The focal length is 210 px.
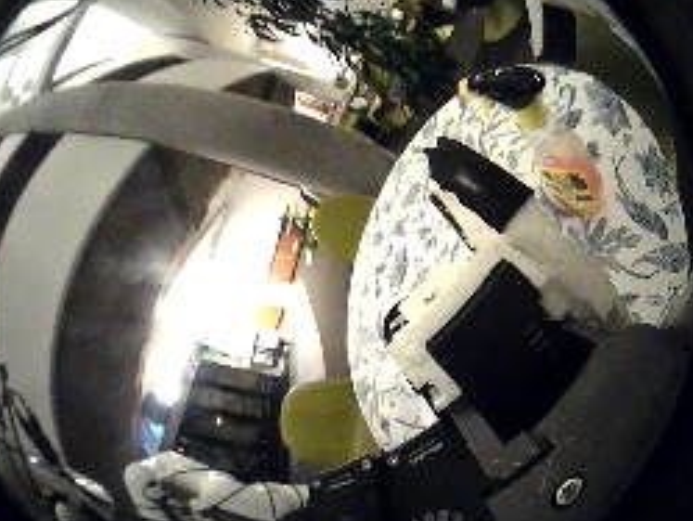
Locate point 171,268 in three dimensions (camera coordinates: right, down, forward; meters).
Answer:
(-2.458, 0.129, 2.379)

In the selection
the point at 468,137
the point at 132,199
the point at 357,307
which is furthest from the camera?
the point at 132,199

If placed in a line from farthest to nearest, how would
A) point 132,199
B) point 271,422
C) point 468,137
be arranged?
point 271,422
point 132,199
point 468,137

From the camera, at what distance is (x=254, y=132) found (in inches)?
55.84

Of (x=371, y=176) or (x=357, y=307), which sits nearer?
(x=357, y=307)

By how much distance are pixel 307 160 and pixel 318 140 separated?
0.188 m

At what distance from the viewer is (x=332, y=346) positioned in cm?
260.2

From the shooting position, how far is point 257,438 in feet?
8.824

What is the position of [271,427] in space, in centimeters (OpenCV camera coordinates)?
(-120.5, 292.5, 292.1)

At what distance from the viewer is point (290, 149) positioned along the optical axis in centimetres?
154.5

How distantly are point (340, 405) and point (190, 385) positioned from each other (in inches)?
134.57

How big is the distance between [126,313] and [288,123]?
2.569m

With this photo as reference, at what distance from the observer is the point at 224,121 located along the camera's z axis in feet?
4.311

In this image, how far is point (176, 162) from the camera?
1.698m

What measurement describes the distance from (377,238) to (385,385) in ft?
1.643

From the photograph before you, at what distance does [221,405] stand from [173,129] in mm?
4037

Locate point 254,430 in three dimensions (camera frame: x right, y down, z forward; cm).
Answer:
(-146.5, 293.7, 278.0)

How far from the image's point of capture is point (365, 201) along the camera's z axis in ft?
5.089

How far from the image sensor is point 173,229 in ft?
7.011

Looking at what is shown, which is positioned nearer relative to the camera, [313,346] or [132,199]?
[132,199]

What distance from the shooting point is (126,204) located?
1.165 meters

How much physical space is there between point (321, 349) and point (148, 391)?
336.1 cm
